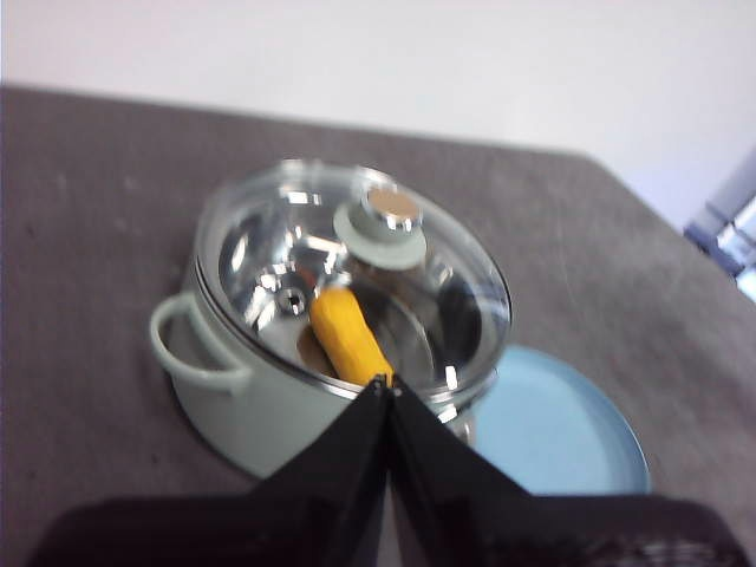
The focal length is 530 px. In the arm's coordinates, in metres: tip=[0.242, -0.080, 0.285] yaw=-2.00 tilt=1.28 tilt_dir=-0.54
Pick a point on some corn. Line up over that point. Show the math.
Corn: pixel (346, 336)
Spot straight below the gripper: below the image
Gap right in the image ≈ 0.031 m
Gap up in the image ≈ 0.212 m
Image right, in the arm's axes = (cos(yaw), sin(yaw)) = (cos(-2.00), sin(-2.00)) = (-0.416, -0.909)
Image up, in the arm's axes = (-sin(yaw), cos(yaw)) = (0.909, -0.416)
Move = gap right · image right + gap up · image up = 0.031 · (-0.416, -0.909) + 0.212 · (0.909, -0.416) = (0.180, -0.116) m
Target = tip + move = (0.242, -0.080) + (0.180, -0.116) = (0.422, -0.196) m
Distance to move = √(0.180² + (-0.116)²) = 0.214 m
Already lined up (within 0.02 m)? 0.214 ≥ 0.02, so no
